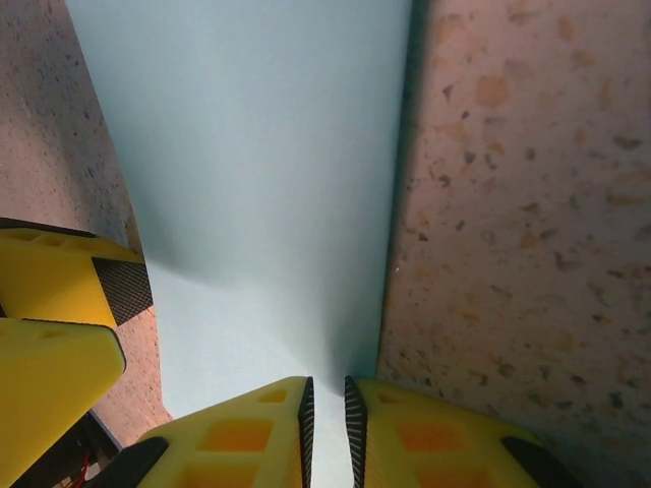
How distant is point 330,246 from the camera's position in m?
0.08

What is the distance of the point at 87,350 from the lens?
0.326 ft

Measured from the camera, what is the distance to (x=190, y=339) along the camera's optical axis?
148mm

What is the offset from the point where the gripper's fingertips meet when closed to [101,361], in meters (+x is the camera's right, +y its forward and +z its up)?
(-0.060, 0.009, 0.005)

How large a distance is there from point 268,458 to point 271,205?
1.98 inches

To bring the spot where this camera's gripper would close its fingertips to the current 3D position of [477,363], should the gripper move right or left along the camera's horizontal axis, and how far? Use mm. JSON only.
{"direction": "right", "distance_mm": 24}

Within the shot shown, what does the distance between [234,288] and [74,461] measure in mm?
433

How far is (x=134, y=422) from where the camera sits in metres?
0.28

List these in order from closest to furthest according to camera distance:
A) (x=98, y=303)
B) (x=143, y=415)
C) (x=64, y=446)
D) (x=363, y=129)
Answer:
(x=363, y=129)
(x=98, y=303)
(x=143, y=415)
(x=64, y=446)

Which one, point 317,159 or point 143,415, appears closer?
point 317,159

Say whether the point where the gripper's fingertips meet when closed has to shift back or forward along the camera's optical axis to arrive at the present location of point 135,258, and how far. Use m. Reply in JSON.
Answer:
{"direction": "forward", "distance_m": 0.059}

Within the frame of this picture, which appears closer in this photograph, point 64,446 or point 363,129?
point 363,129

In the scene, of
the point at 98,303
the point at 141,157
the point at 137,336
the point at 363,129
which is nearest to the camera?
the point at 363,129

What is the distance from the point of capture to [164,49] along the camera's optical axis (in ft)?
0.32

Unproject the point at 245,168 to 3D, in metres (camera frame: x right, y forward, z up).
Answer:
(-0.018, 0.089, 0.018)

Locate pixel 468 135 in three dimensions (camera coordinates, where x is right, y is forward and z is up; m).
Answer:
(0.020, 0.055, 0.016)

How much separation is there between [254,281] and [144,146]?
56 millimetres

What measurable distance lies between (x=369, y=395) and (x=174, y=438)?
36 mm

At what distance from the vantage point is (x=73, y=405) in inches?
3.82

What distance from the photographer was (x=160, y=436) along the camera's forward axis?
63 mm

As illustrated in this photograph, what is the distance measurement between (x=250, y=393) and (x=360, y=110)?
0.06 m

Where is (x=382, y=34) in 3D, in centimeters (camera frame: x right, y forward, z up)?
(0.8, 5.8, 3.1)

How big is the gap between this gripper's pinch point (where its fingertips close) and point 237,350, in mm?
43

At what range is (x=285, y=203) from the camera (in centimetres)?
8.5

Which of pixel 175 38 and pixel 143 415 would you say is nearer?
pixel 175 38

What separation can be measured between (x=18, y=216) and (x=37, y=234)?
0.671ft

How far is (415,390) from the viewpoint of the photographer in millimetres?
79
